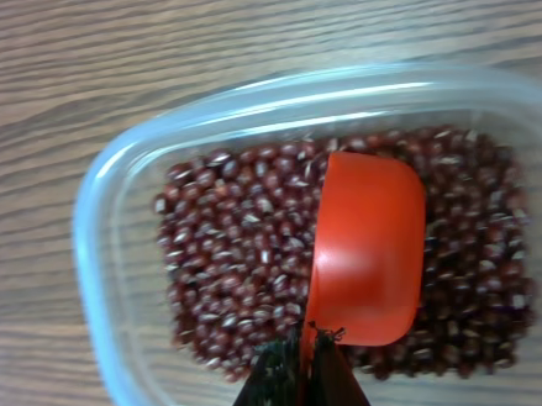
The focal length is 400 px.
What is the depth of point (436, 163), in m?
0.138
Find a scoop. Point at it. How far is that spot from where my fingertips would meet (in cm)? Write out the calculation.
Where the fingertips would meet: at (310, 357), depth ≈ 9.5 cm
Scoop: at (366, 280), depth ≈ 11.2 cm
Forward = object depth − fingertip depth = 11.2 − 9.5 = 1.7 cm
Right of the fingertips ≈ 1.6 cm
Down from the fingertips ≈ -1.5 cm
Distance = √(forward² + right² + down²) = √(1.7² + 1.6² + (-1.5)²) = 2.8 cm
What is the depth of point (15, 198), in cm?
21.5
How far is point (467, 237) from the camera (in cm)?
13.9
